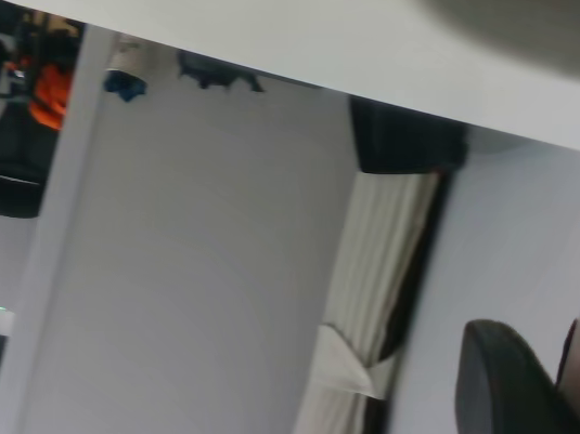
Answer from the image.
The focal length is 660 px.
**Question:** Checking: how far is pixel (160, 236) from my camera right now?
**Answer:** 64.3 in

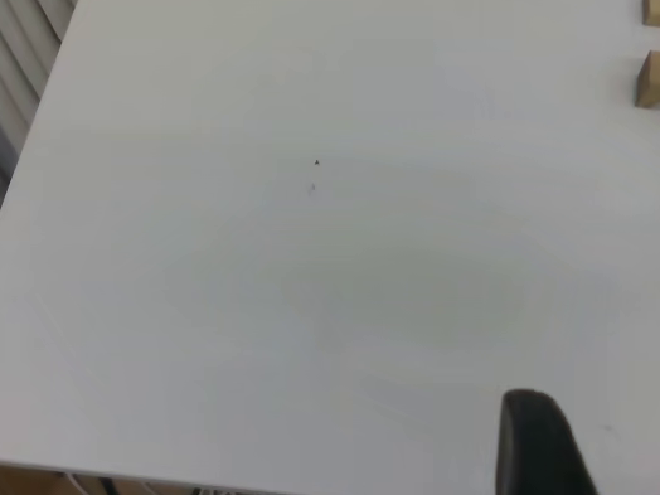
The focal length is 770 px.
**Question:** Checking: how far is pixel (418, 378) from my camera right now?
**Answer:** 19.4 in

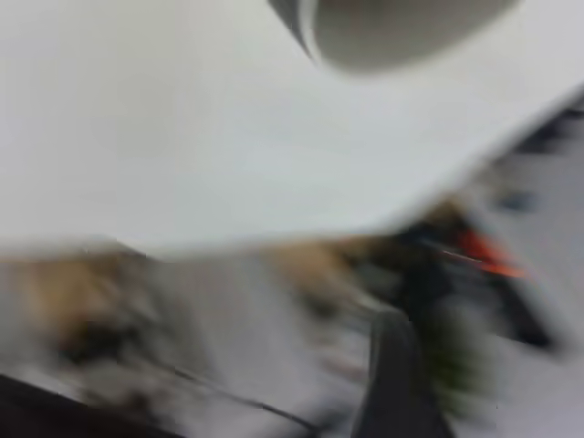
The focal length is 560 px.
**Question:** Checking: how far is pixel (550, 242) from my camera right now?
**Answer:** 62.9 in

